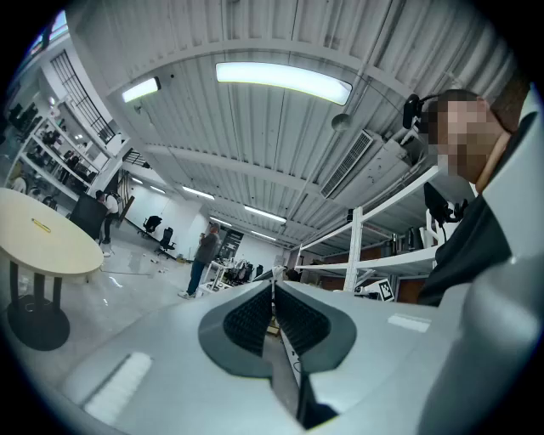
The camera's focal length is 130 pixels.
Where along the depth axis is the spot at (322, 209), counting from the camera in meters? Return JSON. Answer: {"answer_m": 3.04}
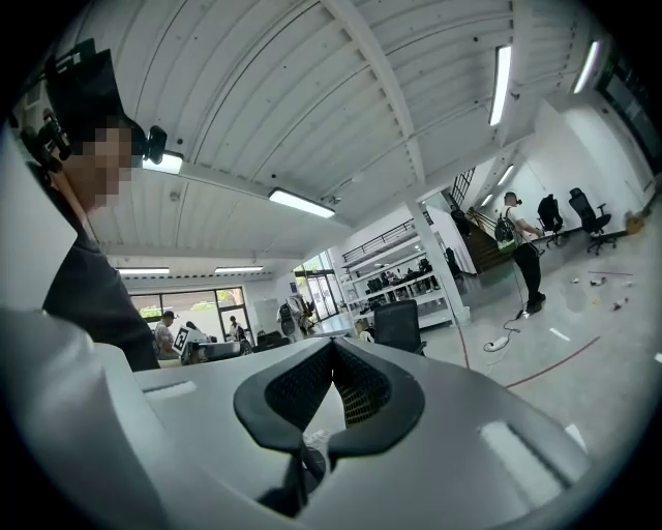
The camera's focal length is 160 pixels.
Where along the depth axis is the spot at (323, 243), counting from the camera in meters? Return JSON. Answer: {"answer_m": 4.45}
